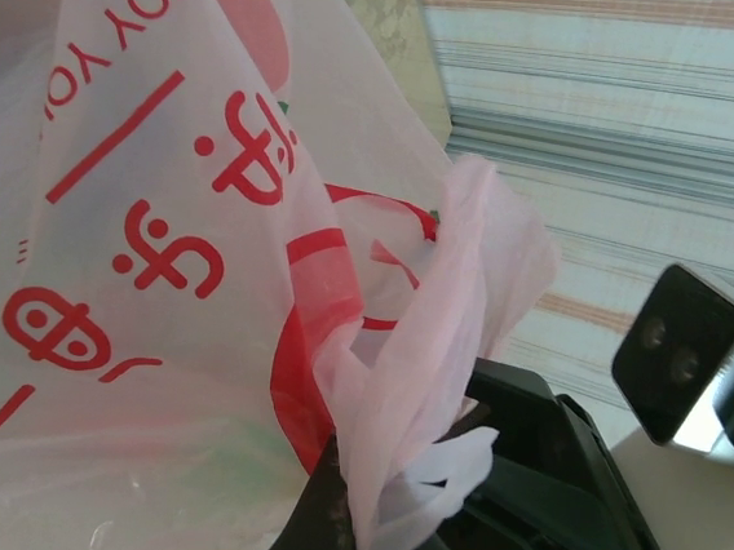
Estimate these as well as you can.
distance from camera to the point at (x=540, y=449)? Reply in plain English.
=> Judging by eye, the point at (x=540, y=449) is 170 mm from the camera.
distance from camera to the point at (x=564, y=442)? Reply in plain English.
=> Judging by eye, the point at (x=564, y=442) is 164 mm from the camera.
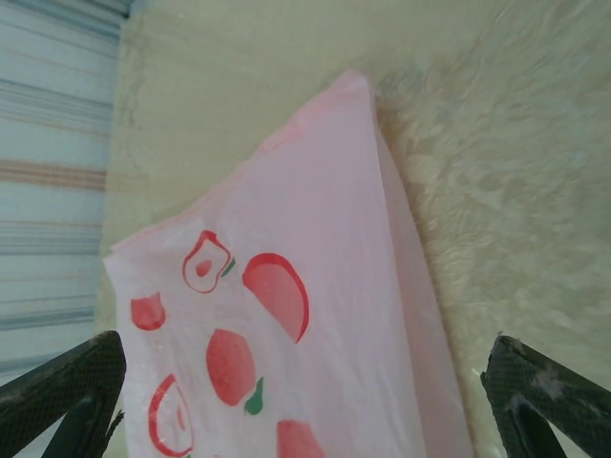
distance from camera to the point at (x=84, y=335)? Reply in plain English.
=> Judging by eye, the point at (x=84, y=335) is 630 mm from the camera.
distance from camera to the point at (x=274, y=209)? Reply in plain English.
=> Judging by eye, the point at (x=274, y=209) is 229 mm from the camera.
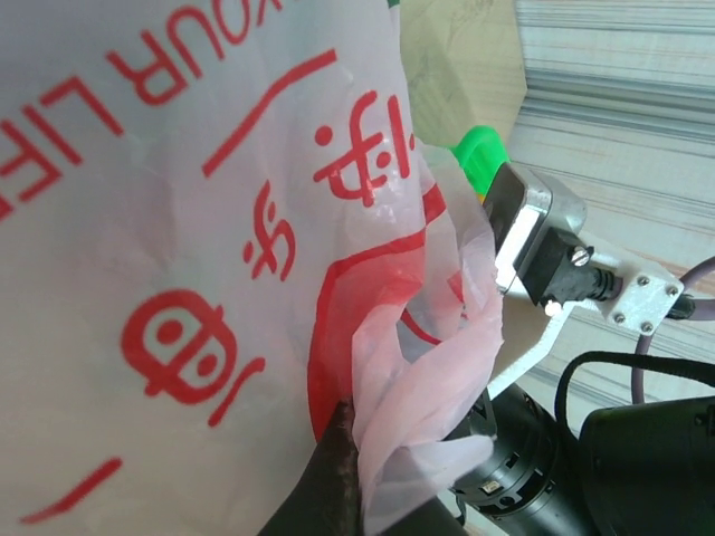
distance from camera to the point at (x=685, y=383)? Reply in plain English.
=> Judging by eye, the point at (x=685, y=383) is 647 mm from the camera.
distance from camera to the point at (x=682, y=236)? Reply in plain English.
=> Judging by eye, the point at (x=682, y=236) is 679 mm from the camera.
